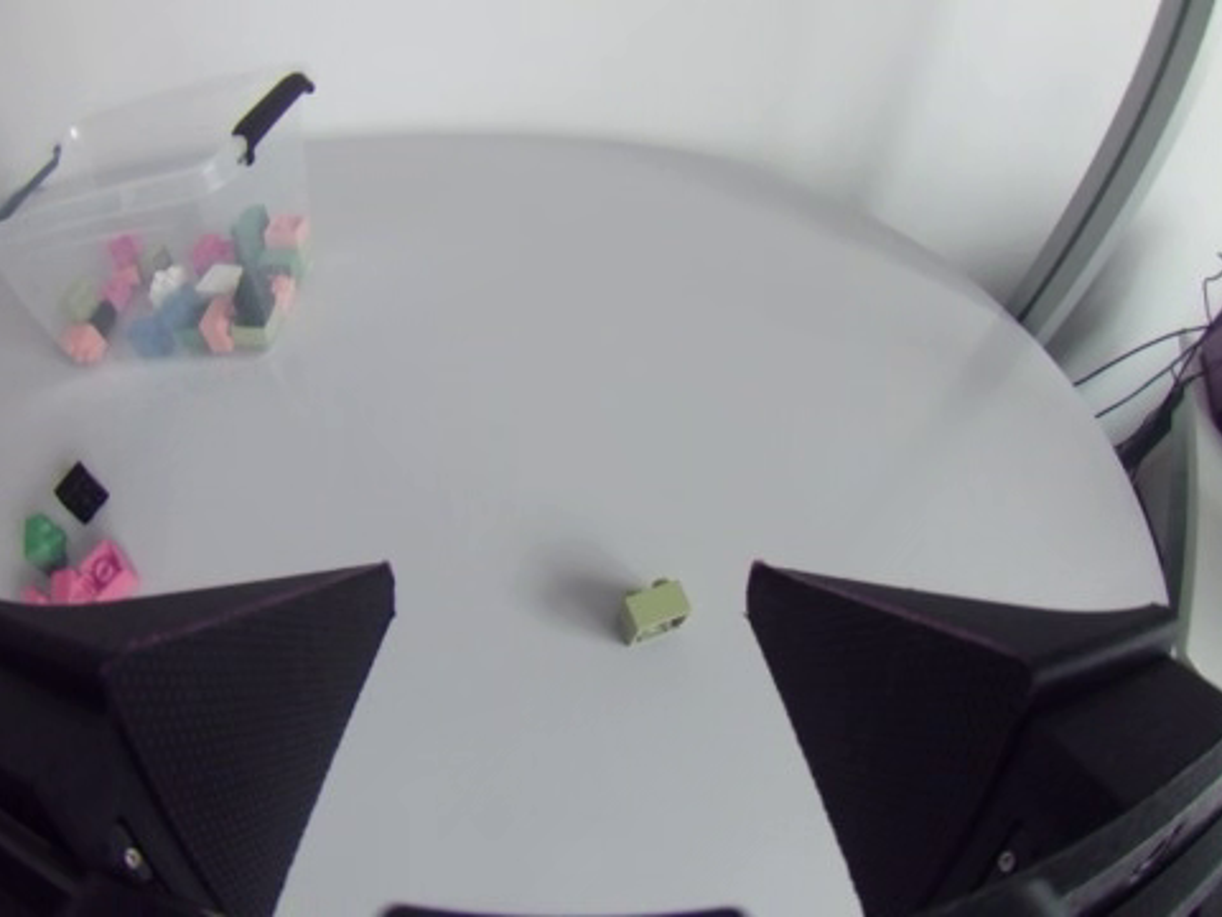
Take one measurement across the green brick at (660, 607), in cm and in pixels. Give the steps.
Physical span ~ 3.5 cm
Edges: (622, 625), (684, 596)
Span in the image = sqrt((684 - 622)**2 + (625 - 596)**2) = 68 px
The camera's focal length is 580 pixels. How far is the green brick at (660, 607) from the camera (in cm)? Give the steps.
Distance = focal length * physical span / span in the image = 580 * 3.5 / 68 = 29.9 cm
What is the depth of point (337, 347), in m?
0.410
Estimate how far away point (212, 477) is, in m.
0.337
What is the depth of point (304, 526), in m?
0.325
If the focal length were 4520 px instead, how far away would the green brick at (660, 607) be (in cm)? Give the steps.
Distance = focal length * physical span / span in the image = 4520 * 3.5 / 68 = 232.6 cm
